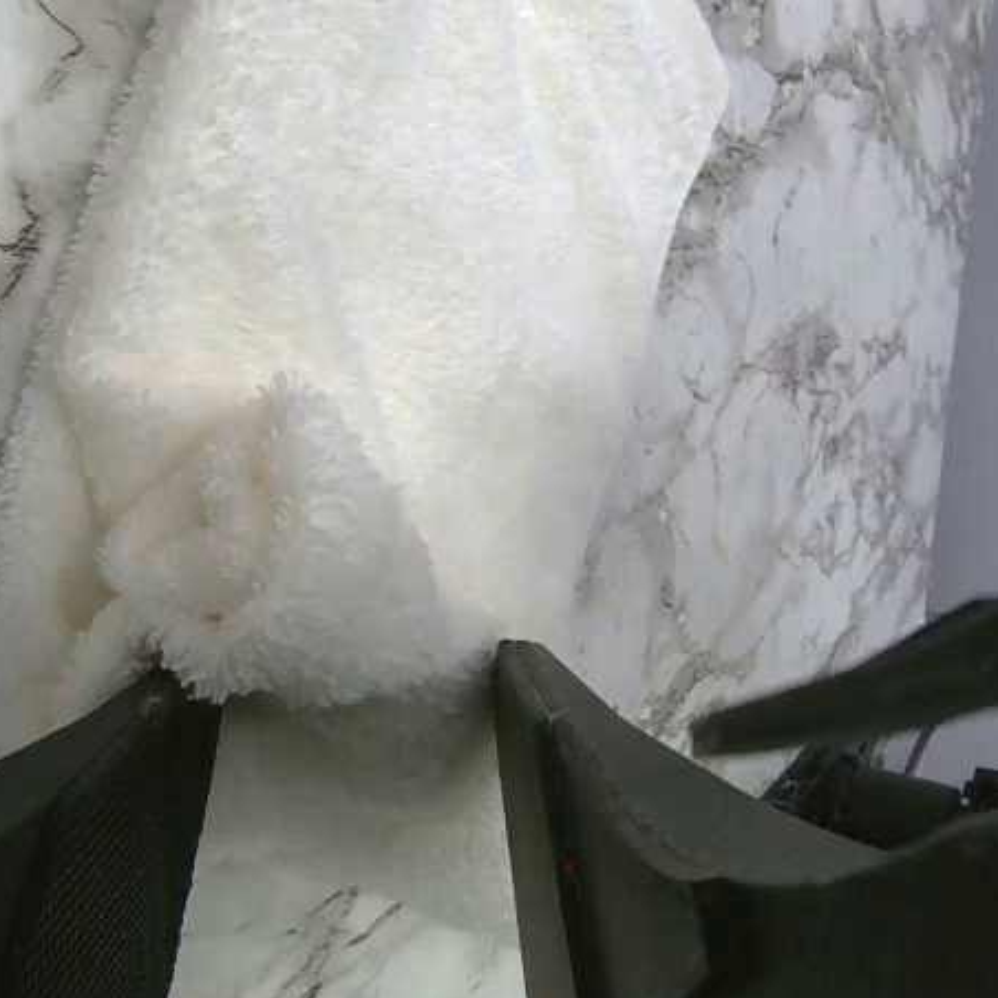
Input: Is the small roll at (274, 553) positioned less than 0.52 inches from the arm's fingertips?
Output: no
